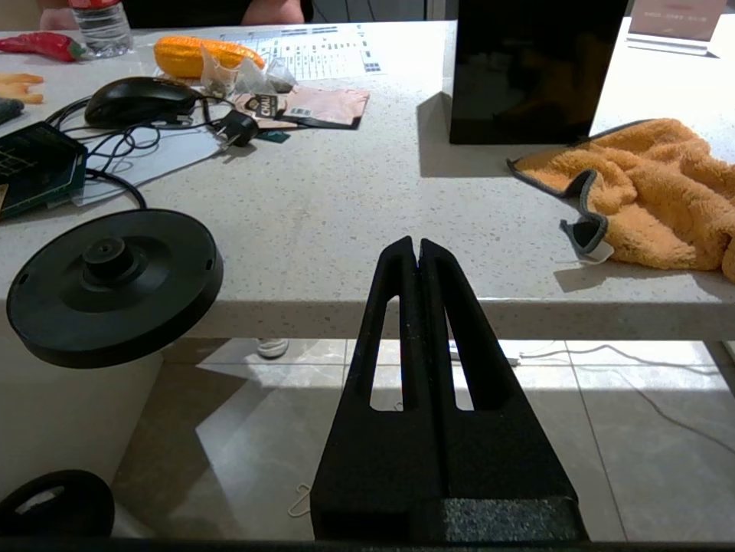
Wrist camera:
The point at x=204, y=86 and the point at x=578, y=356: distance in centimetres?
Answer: 115.4 centimetres
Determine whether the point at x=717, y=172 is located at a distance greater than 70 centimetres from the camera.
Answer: No
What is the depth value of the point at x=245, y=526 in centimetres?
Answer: 111.2 centimetres
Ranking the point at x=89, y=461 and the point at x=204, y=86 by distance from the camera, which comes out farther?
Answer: The point at x=89, y=461
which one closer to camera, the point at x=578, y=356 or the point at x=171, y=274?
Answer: The point at x=171, y=274
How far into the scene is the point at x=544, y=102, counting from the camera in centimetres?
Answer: 45.5 centimetres
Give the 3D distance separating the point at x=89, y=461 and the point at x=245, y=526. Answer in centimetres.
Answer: 37.3 centimetres
